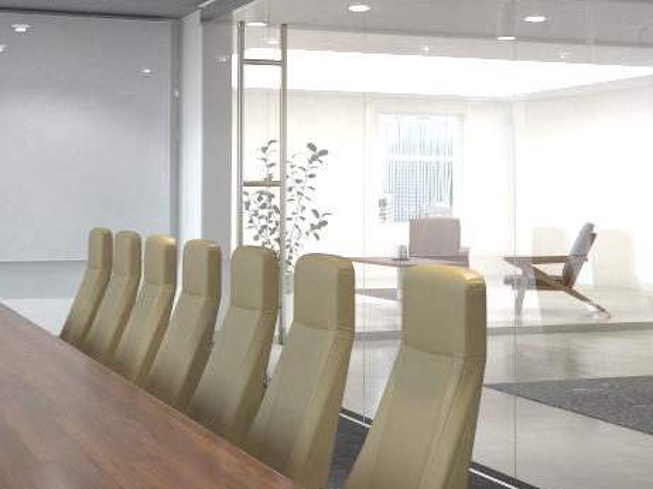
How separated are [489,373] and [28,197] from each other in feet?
22.2

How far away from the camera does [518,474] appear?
6.73m

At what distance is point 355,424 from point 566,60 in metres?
3.44

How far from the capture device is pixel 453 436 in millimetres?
3624

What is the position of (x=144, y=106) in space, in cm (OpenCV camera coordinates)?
(-188, -142, 1283)

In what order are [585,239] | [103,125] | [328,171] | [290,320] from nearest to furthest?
[585,239], [328,171], [290,320], [103,125]

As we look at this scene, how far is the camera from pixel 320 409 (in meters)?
4.34

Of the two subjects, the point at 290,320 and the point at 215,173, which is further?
the point at 215,173

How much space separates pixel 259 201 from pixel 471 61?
3830 millimetres

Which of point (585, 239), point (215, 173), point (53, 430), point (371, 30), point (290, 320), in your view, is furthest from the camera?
point (215, 173)

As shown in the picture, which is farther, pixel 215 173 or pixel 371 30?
pixel 215 173

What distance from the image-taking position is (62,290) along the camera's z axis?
1280 centimetres

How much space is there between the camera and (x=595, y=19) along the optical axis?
5967 mm

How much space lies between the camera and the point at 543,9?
6.39 m

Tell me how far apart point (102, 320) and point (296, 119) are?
2.84m

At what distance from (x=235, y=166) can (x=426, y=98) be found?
3.86 m

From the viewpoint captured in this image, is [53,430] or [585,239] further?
[585,239]

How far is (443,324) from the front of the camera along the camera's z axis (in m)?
3.75

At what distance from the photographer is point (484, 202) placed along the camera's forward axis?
701cm

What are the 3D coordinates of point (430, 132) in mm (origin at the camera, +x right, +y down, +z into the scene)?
(632, -685, 7615)

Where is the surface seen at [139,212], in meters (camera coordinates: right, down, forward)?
(-1.93, -0.33, 12.85)

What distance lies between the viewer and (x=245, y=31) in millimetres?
10950

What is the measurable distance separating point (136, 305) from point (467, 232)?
1915 millimetres
